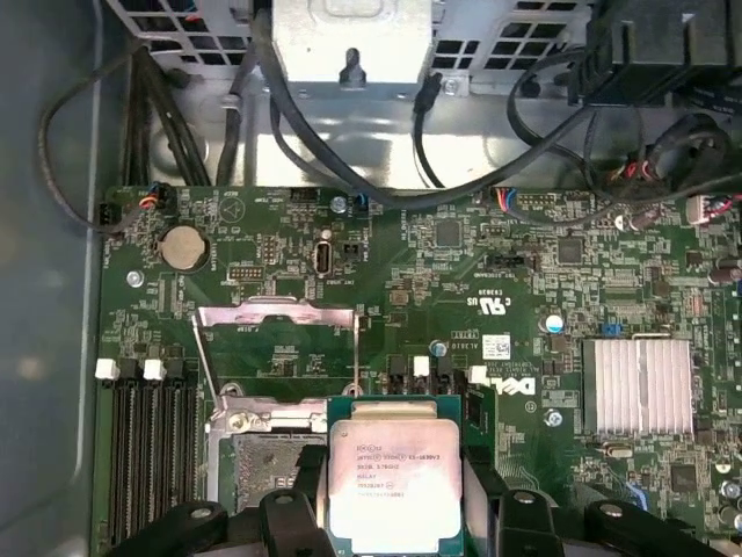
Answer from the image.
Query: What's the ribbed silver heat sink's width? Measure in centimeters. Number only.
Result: 5.0
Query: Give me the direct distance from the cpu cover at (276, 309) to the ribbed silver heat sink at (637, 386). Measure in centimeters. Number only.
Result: 16.7
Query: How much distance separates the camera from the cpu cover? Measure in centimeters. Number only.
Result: 21.4
